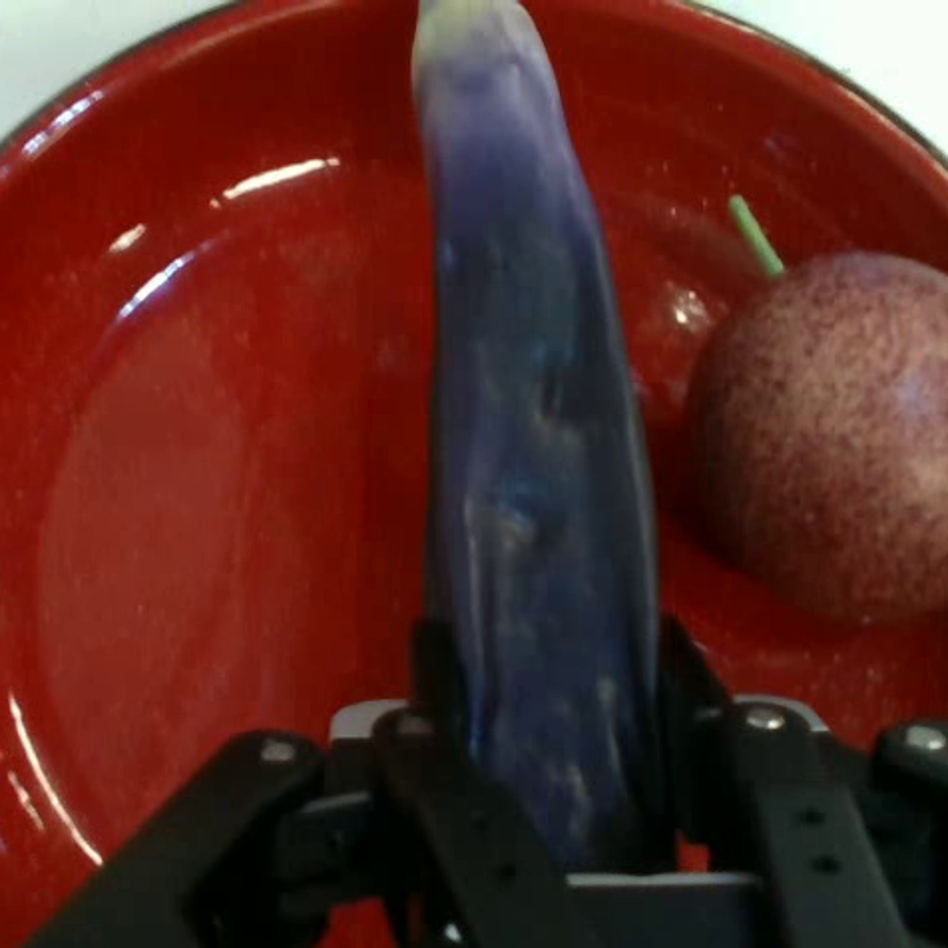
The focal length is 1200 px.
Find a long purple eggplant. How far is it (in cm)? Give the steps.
Pixel: (534, 441)
Edge pixels: (430, 442), (639, 428)
Apparent span = sqrt((639 - 430)^2 + (442 - 428)^2) = 209 px
Real span: about 3.0 cm
Depth = focal length * real span / apparent span = 1200 * 3.0 / 209 = 17.2 cm
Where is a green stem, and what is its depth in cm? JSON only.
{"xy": [757, 236], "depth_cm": 22.7}
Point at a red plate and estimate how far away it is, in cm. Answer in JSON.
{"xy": [88, 500], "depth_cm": 25.9}
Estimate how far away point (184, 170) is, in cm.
27.0
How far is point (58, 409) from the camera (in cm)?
26.3
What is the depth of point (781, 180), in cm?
25.3
